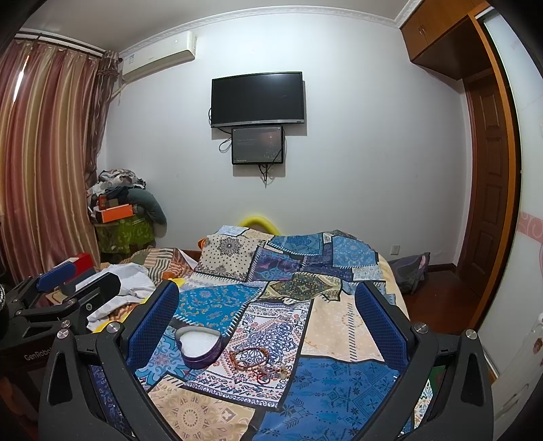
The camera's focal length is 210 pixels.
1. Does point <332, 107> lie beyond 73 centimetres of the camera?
yes
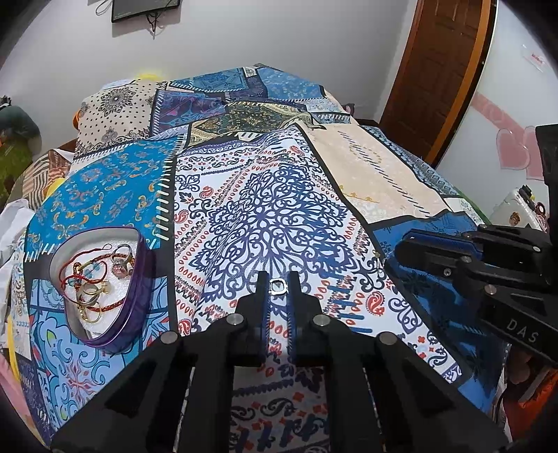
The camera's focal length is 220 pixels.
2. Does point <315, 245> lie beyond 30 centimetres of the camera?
no
